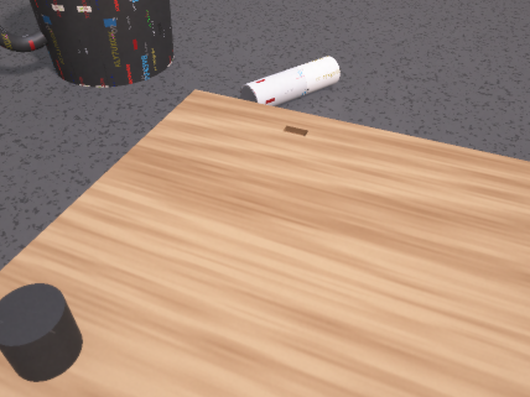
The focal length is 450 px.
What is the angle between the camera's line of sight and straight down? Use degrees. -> ~48°
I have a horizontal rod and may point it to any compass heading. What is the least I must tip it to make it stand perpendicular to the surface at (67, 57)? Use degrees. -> ~3°
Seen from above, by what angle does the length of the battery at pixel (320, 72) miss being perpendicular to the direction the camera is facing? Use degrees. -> ~37°
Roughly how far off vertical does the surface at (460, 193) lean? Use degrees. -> ~90°
